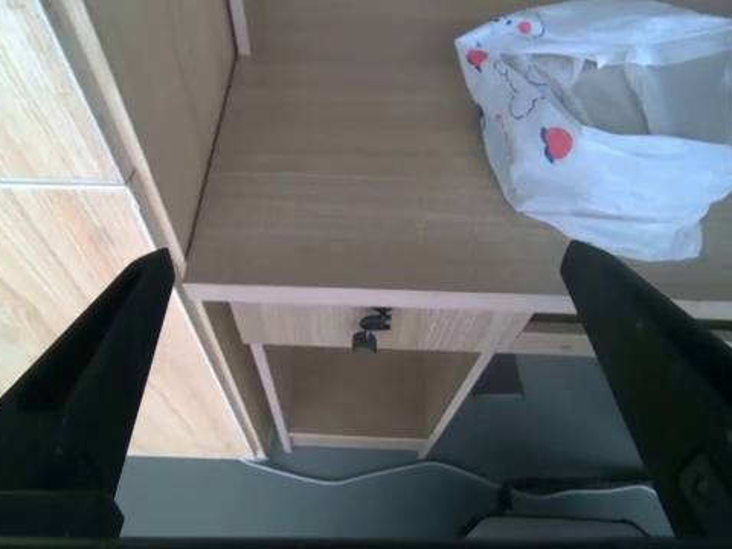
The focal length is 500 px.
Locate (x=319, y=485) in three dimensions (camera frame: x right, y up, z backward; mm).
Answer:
(-92, -416, -977)

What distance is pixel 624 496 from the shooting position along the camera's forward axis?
3.351 feet

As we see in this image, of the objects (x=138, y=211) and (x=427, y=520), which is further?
(x=427, y=520)

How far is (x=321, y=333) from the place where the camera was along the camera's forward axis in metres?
0.50

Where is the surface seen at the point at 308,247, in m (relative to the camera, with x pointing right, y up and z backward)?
(-0.050, 0.023, -0.437)

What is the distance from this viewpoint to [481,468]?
40.39 inches

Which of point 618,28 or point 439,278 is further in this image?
point 618,28

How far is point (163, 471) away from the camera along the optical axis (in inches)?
37.80

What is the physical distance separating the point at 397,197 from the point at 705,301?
0.878 ft

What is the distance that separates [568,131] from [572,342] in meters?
0.23

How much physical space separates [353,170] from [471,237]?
5.18 inches

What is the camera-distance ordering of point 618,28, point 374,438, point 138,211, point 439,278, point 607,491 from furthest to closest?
point 607,491 > point 374,438 > point 618,28 > point 439,278 > point 138,211

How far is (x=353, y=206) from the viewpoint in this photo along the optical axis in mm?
468

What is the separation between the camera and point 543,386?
1.14m

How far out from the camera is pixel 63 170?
0.31 meters

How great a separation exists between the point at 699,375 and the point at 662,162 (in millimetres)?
362

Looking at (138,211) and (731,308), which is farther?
(731,308)

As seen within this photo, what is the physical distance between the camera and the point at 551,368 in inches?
46.05

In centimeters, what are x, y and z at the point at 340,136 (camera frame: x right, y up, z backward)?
(-2.7, 14.1, -52.0)

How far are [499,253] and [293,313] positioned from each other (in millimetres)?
192

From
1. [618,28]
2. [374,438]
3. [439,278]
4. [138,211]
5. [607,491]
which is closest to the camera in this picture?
[138,211]

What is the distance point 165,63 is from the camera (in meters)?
0.36

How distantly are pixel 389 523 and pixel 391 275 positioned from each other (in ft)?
2.32
